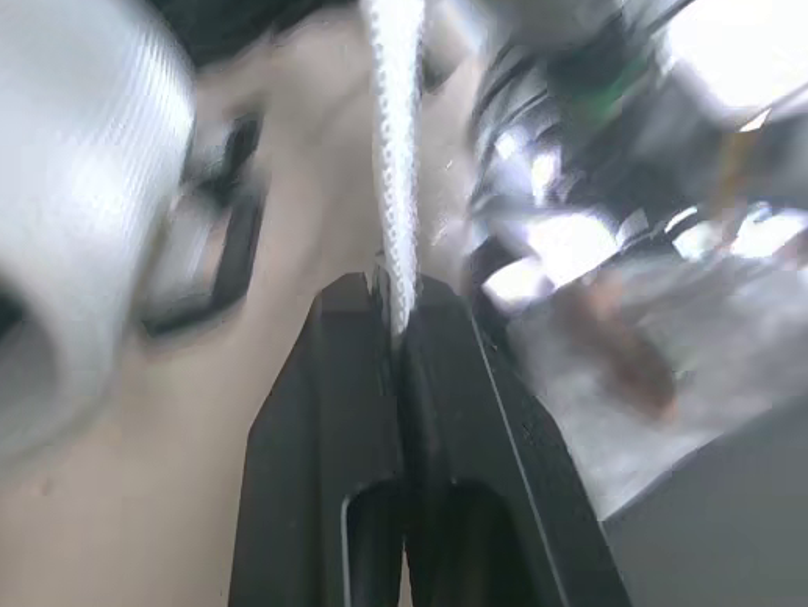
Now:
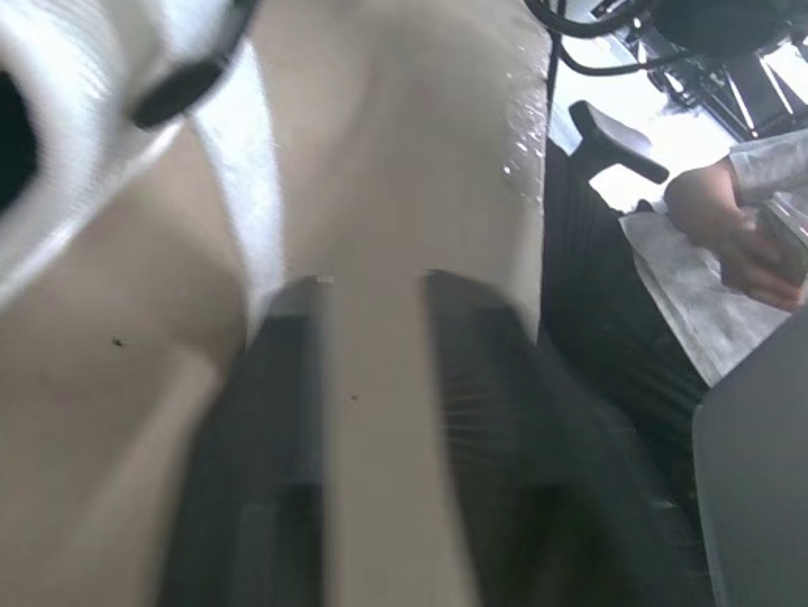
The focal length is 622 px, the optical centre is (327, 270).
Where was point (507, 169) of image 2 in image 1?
hidden
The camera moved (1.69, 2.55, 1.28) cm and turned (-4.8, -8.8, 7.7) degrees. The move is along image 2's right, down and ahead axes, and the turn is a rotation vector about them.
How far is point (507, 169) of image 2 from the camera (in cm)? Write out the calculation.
Match in image 1: hidden, so can't triangulate
Depth ~ 27.1 cm
